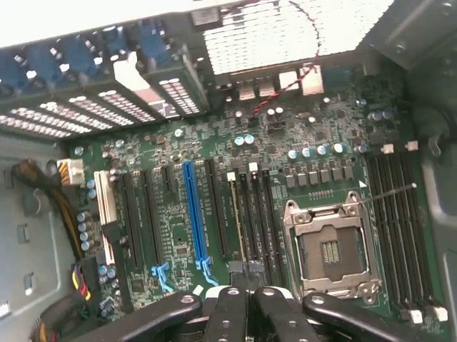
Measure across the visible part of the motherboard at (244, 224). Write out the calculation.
Physical size ≈ 31.9 cm
Edge pixels: (85, 251), (424, 194)
Size in the image = sqrt((424 - 85)^2 + (251 - 194)^2) = 344 px
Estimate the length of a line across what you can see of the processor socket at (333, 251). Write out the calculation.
Physical size ≈ 7.4 cm
Edge pixels: (291, 259), (372, 244)
Size in the image = sqrt((372 - 291)^2 + (259 - 244)^2) = 82 px
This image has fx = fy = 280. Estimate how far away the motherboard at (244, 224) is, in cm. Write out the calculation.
Depth = focal length * physical size / size in the image = 280 * 31.9 / 344 = 26.0 cm
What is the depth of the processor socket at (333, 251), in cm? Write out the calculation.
Depth = focal length * physical size / size in the image = 280 * 7.4 / 82 = 25.3 cm
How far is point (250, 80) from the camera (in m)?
0.25
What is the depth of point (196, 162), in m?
0.27
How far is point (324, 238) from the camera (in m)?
0.25
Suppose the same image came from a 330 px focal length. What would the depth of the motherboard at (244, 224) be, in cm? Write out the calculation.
Depth = focal length * physical size / size in the image = 330 * 31.9 / 344 = 30.6 cm
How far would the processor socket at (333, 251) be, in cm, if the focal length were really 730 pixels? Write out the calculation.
Depth = focal length * physical size / size in the image = 730 * 7.4 / 82 = 65.9 cm
